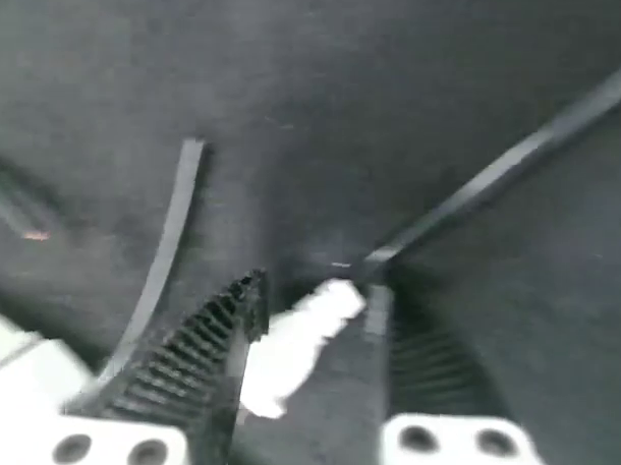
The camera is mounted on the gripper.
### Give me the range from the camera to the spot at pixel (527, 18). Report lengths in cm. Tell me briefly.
It's 8.8 cm away.

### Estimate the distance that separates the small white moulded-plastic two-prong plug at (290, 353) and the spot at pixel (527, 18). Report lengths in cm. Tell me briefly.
Around 9.1 cm.

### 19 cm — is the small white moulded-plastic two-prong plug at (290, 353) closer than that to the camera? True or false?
True

